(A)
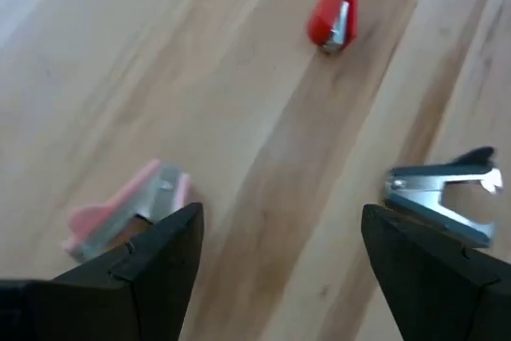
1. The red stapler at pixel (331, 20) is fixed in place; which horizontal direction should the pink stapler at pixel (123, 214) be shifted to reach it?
right
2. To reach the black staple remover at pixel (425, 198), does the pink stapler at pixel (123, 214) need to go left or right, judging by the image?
right
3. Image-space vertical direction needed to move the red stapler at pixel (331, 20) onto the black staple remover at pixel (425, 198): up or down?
down
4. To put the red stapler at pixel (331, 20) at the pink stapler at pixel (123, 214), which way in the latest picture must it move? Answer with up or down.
down
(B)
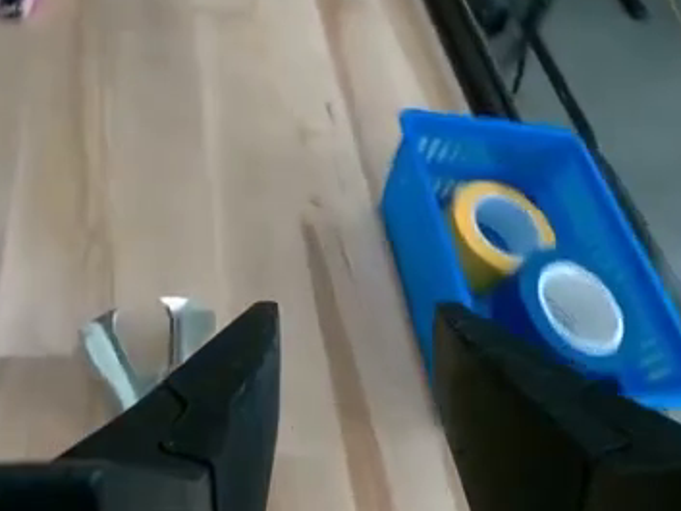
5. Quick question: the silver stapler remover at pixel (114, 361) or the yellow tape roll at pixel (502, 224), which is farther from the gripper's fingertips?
the yellow tape roll
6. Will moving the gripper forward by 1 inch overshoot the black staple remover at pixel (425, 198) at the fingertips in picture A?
no
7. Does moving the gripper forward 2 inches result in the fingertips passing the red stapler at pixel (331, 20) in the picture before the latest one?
no
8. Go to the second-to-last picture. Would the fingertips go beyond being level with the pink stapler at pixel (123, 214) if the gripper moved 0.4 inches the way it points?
no
